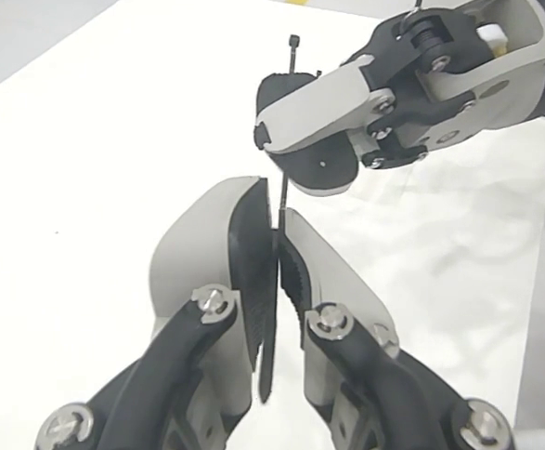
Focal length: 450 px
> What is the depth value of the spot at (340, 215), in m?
0.338 m.
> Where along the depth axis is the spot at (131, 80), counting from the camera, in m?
0.464 m.
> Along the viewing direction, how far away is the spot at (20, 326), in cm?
30.3 cm.
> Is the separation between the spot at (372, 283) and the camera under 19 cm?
No.
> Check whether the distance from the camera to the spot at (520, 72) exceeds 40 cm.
No.
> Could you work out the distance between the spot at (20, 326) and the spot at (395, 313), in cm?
26.7 cm.
